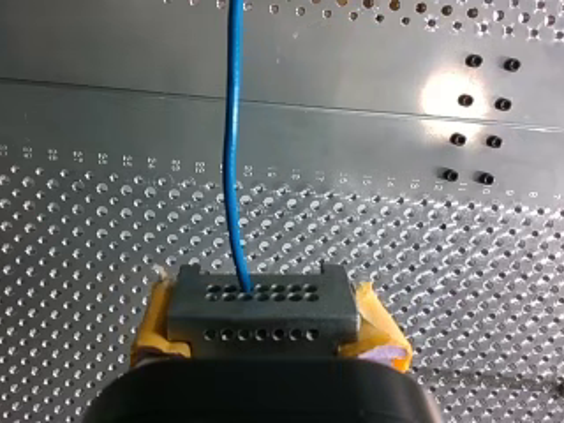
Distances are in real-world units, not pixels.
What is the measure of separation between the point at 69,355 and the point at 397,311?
0.303 meters

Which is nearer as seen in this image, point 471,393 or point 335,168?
point 335,168

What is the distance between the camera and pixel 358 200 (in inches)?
17.81

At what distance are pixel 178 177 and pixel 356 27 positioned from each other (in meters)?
0.183

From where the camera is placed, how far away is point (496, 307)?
0.488 metres

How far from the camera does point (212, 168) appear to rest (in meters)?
0.437

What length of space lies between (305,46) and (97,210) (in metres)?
0.216

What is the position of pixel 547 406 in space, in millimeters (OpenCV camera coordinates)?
(255, 188, 522)

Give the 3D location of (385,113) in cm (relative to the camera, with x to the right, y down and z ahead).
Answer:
(8.2, -7.8, 43.4)

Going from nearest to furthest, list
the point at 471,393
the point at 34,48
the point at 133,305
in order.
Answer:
the point at 34,48, the point at 133,305, the point at 471,393

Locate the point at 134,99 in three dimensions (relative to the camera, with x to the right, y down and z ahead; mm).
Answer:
(-117, -89, 418)

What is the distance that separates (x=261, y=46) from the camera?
41.3 centimetres

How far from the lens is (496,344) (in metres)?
0.501

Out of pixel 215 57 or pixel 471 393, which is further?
pixel 471 393

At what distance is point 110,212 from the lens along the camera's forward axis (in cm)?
44.2

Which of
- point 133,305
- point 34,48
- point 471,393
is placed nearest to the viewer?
point 34,48

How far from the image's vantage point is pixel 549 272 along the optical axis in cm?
48.2

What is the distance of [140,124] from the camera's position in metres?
0.424

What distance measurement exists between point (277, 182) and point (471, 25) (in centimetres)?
19.0

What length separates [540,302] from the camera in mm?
490

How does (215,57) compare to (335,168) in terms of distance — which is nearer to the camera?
(215,57)

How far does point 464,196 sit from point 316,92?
153mm

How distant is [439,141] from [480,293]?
14.5cm
